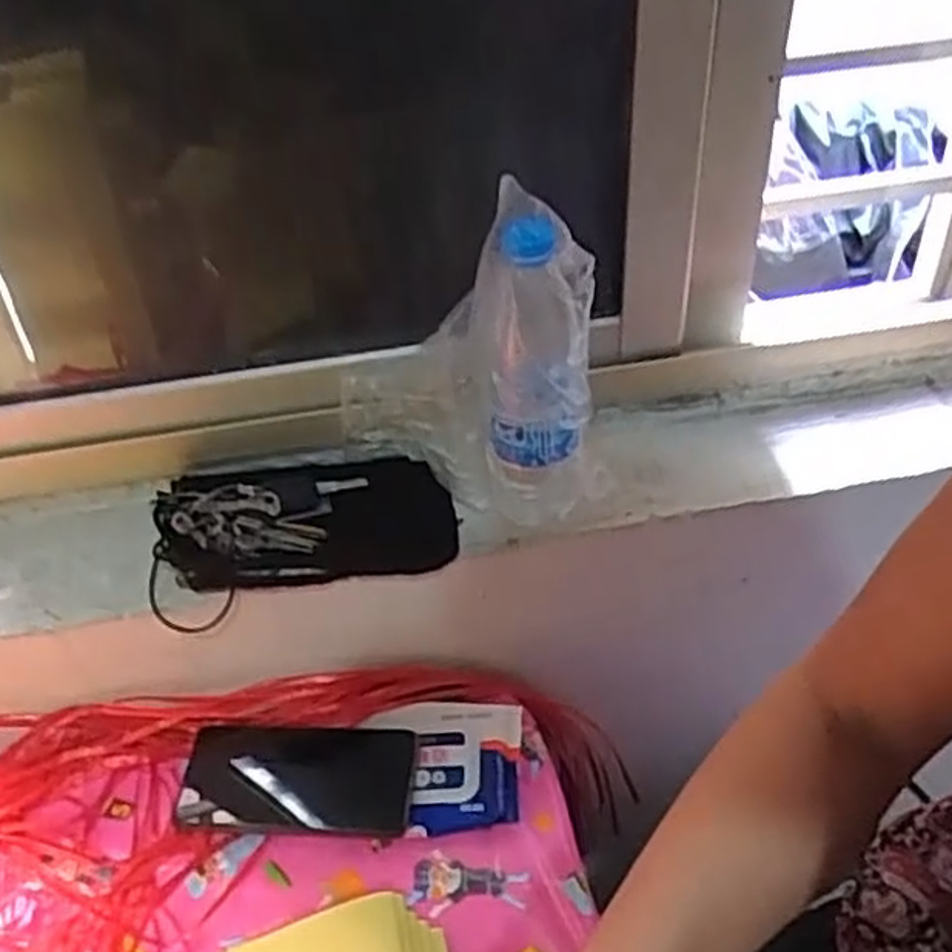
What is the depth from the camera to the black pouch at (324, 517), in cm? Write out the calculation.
Edges: (153, 550), (458, 523)
Physical span parallel to the image plane ~ 22.3 cm
Span in pixels = sqrt((458 - 153)**2 + (550 - 523)**2) = 306 px
Focal length ~ 970 px
Depth = focal length * physical span / span in pixels = 970 * 22.3 / 306 = 70.7 cm
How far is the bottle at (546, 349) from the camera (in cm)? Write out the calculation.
Edges: (546, 213), (537, 485)
Physical span parallel to the image plane ~ 17.9 cm
Span in pixels = sqrt((546 - 537)**2 + (485 - 213)**2) = 272 px
Depth = focal length * physical span / span in pixels = 970 * 17.9 / 272 = 63.8 cm
